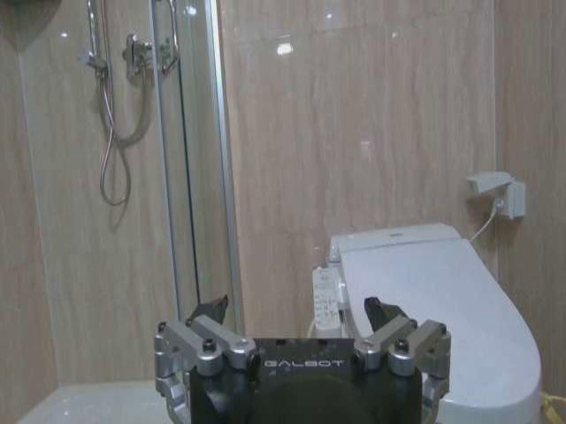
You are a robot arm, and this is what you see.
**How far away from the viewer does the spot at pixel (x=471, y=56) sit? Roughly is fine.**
Approx. 1102mm.

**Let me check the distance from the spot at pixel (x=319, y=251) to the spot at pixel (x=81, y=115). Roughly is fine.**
Approx. 1110mm.

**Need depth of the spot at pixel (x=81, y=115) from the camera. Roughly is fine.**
Approx. 1234mm.

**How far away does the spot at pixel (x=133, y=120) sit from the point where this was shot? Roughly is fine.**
Approx. 1218mm.

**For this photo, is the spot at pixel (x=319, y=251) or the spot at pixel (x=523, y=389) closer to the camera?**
The spot at pixel (x=523, y=389).

